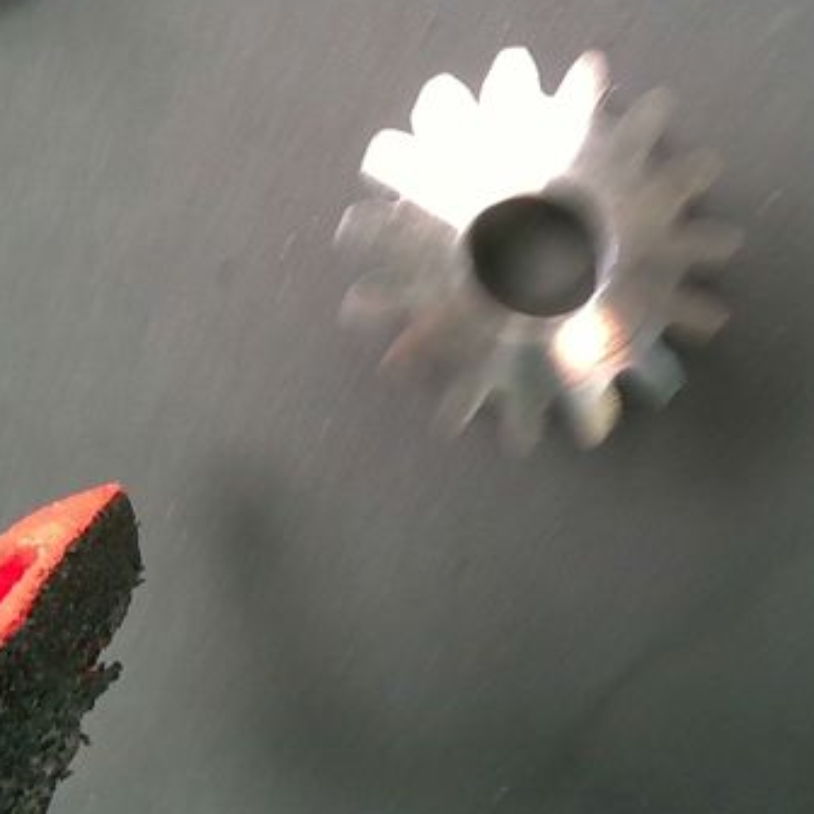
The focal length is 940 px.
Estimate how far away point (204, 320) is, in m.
0.124
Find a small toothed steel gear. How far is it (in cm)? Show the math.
Location: (493, 168)
Edges: (414, 109), (675, 389)
Apparent size = √((675 − 414)² + (389 − 109)²) = 383 px
Physical size ≈ 4.7 cm
Depth = focal length × physical size ÷ apparent size = 940 × 4.7 ÷ 383 = 11.5 cm
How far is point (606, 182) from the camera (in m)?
0.110
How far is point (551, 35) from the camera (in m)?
0.119
